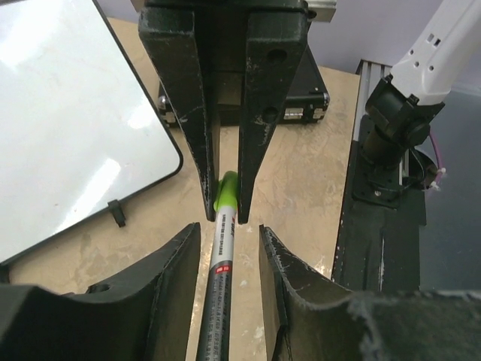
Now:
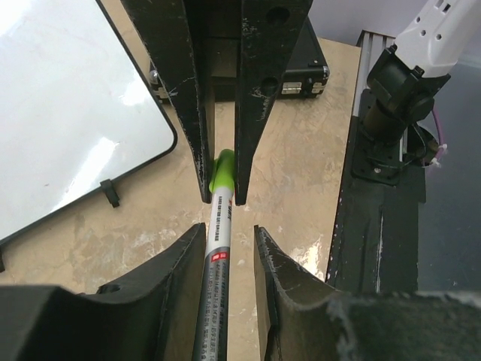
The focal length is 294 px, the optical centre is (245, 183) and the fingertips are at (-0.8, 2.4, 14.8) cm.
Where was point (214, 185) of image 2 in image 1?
[218, 204]
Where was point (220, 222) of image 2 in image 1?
[224, 238]
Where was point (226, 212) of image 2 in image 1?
[230, 229]
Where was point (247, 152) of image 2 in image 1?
[250, 173]
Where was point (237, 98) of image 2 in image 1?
[241, 125]
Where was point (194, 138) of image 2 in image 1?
[200, 160]
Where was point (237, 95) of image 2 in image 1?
[241, 121]
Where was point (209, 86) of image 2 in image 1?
[215, 113]
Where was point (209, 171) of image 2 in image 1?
[214, 191]
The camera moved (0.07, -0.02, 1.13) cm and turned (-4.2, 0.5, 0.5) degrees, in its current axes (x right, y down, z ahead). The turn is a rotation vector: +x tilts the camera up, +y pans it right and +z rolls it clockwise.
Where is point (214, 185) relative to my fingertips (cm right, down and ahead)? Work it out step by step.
In image 1: (218, 204)
Lens distortion: small
With the camera's turn undone = (218, 204) rotated by (4.2, -0.5, -0.5) degrees = (216, 183)
Disparity in x = 216 - 214 = 2 px, too small to triangulate
Depth by eye: about 16.0 cm
Right of the camera = (x - centre x) * depth / focal length = (214 - 245) * 16.0 / 294 = -1.7 cm
Down from the camera = (y - centre y) * depth / focal length = (185 - 183) * 16.0 / 294 = 0.1 cm
From the fingertips = (right, down, depth) - fingertips = (-1.7, 0.1, 16.0) - (-0.8, 2.4, 14.8) = (-0.9, -2.3, 1.2) cm
Is that point where the fingertips would close? no
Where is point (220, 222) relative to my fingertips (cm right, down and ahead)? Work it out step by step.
In image 1: (224, 238)
Lens distortion: small
With the camera's turn undone = (224, 238) rotated by (4.2, -0.5, -0.5) degrees = (222, 216)
Disparity in y = 216 - 222 = -6 px, too small to triangulate
Depth by eye: about 13.2 cm
Right of the camera = (x - centre x) * depth / focal length = (220 - 245) * 13.2 / 294 = -1.1 cm
Down from the camera = (y - centre y) * depth / focal length = (222 - 183) * 13.2 / 294 = 1.8 cm
From the fingertips = (right, down, depth) - fingertips = (-1.1, 1.8, 13.2) - (-0.8, 2.4, 14.8) = (-0.3, -0.6, -1.6) cm
Is that point where the fingertips would close? maybe
